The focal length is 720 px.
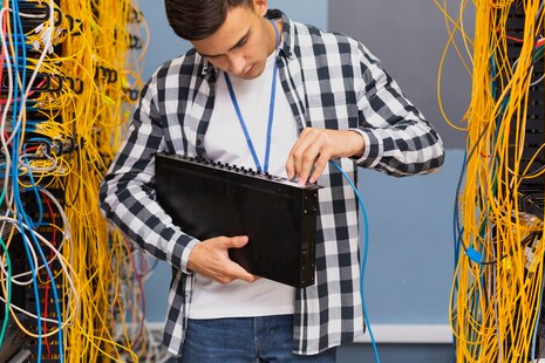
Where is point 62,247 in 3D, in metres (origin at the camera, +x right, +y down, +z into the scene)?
(-0.56, 0.18, 1.93)

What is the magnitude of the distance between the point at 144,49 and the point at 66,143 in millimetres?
1064

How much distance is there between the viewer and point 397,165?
142 cm

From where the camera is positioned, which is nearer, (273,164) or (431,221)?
(273,164)

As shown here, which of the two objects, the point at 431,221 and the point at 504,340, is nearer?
the point at 504,340

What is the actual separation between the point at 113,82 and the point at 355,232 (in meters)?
1.14

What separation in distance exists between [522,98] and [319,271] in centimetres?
64

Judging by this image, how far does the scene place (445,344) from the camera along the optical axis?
9.56ft

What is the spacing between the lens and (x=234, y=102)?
1.50 metres

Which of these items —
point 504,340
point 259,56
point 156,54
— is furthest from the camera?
point 156,54

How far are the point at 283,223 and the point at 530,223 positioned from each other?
644 mm

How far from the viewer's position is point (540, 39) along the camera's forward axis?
5.18 ft

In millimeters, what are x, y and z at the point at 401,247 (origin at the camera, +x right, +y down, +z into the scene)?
(513, 263, 2884)

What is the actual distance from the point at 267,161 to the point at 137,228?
0.99ft

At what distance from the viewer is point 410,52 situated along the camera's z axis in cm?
284

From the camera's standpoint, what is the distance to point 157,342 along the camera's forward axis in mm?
2867

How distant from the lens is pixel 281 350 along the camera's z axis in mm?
1482

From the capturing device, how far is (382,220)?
2873 mm

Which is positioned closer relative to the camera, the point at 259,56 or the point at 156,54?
the point at 259,56

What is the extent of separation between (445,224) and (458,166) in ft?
0.77

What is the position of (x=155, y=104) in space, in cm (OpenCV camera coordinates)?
(-26, -17, 157)

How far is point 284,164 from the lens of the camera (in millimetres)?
1492

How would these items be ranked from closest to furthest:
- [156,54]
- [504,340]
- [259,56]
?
[259,56]
[504,340]
[156,54]
